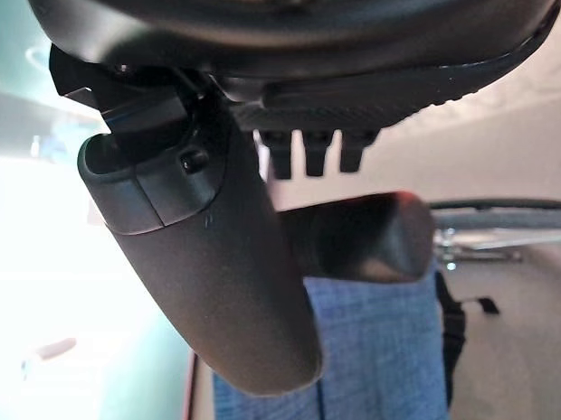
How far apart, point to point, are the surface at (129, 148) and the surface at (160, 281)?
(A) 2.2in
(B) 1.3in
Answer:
(B) 1.3in
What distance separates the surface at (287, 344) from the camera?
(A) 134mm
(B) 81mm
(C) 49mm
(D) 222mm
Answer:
(B) 81mm
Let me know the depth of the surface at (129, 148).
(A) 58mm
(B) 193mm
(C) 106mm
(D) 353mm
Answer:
(A) 58mm
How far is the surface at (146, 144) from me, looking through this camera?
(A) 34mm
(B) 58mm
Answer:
(B) 58mm
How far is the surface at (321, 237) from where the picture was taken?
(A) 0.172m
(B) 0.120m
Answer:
(B) 0.120m
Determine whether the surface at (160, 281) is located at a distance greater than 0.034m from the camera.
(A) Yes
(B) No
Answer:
(A) Yes
